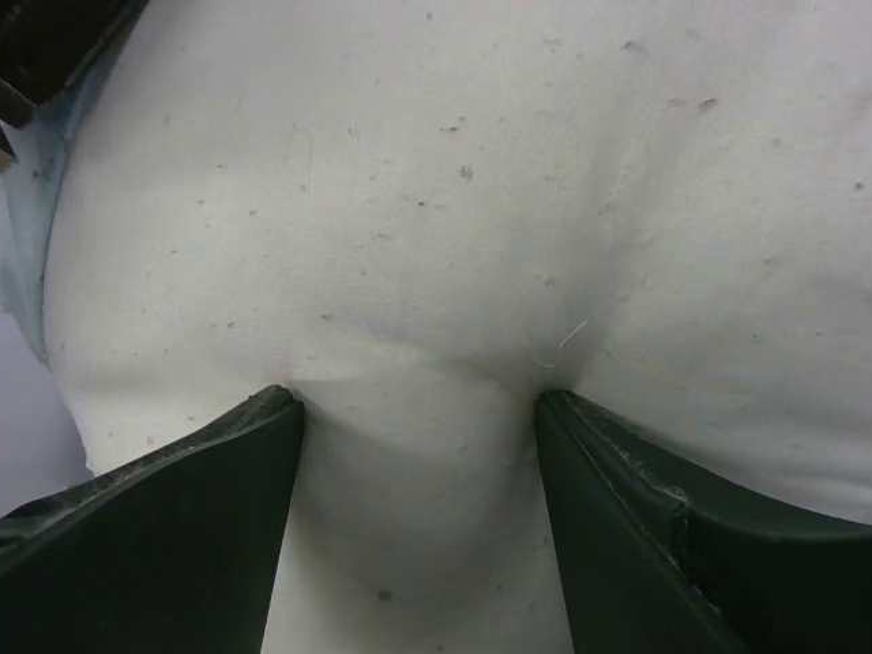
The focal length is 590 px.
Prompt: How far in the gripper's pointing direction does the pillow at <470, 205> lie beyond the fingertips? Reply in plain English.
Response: The remaining forward travel before the fingers are even with the pillow at <470, 205> is 0.017 meters.

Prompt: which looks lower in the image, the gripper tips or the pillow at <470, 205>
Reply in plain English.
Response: In the image, the gripper tips appear lower than the pillow at <470, 205>.

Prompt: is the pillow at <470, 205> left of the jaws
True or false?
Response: False

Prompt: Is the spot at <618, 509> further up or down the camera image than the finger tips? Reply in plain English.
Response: In the camera image, the spot at <618, 509> appears further down.

